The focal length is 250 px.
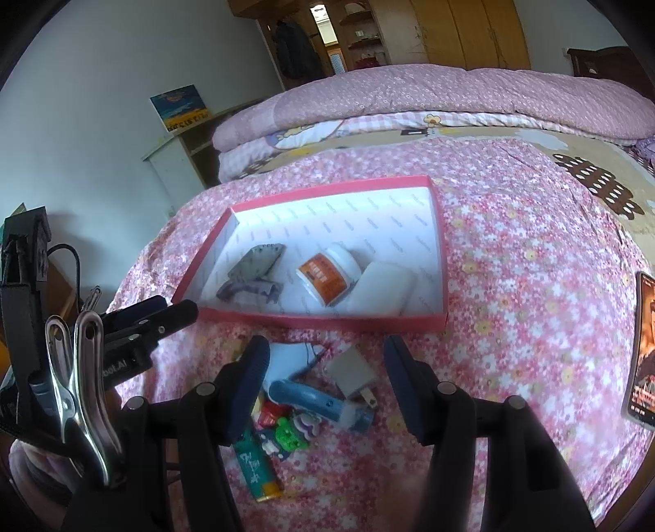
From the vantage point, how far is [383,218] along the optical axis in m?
0.27

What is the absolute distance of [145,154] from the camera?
3.823ft

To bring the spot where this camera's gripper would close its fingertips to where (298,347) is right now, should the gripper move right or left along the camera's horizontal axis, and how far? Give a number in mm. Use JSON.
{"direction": "left", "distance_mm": 24}

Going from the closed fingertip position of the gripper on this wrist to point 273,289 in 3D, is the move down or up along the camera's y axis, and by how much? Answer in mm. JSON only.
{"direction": "up", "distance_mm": 23}

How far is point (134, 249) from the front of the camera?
1.18 m

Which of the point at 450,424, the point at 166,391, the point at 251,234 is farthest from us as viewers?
the point at 251,234

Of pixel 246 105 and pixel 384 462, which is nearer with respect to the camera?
pixel 384 462

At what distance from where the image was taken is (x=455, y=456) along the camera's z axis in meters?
0.05

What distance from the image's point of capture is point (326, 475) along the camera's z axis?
0.444ft

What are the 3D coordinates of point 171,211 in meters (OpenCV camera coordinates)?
(-1.052, -0.433, 1.429)

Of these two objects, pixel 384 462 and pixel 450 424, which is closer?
pixel 450 424

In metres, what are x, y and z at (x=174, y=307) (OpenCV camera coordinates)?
(-0.109, 0.023, 0.155)

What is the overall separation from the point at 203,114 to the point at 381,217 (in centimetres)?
208.9

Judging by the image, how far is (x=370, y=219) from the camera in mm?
275

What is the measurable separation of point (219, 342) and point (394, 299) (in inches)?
6.94

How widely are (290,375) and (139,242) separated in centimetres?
154.0

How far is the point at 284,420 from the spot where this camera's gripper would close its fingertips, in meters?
0.08

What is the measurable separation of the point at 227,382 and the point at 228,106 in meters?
2.55

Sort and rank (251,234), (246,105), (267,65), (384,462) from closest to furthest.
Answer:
(384,462)
(251,234)
(246,105)
(267,65)

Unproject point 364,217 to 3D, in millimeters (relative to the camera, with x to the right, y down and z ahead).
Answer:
(41, -65, 279)

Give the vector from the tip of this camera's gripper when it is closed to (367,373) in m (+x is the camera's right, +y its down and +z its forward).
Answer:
(0.025, 0.027, 0.025)

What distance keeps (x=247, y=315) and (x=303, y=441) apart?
0.12 m

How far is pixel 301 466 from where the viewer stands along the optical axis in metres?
0.14

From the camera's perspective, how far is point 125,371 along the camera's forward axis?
0.304 ft

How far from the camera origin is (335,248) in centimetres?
20.8

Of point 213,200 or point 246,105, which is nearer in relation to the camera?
point 213,200

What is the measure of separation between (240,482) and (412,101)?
826mm
